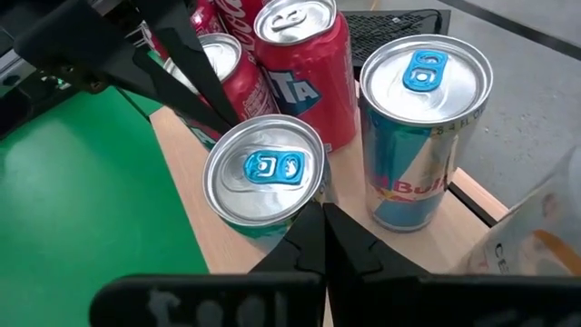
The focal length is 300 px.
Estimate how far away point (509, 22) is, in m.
1.402
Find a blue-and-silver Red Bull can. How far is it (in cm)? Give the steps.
Position in the image: (427, 74)
Endpoints: (359, 104), (461, 152)
Size in pixels = sqrt((461 - 359)^2 + (152 - 104)^2) = 113 px
Actual size ≈ 5.1 cm
Depth = focal length * actual size / size in pixels = 300 * 5.1 / 113 = 13.5 cm
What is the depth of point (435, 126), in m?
0.114
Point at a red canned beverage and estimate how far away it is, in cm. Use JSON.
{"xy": [204, 21], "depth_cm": 23.7}
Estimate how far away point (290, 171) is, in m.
0.122
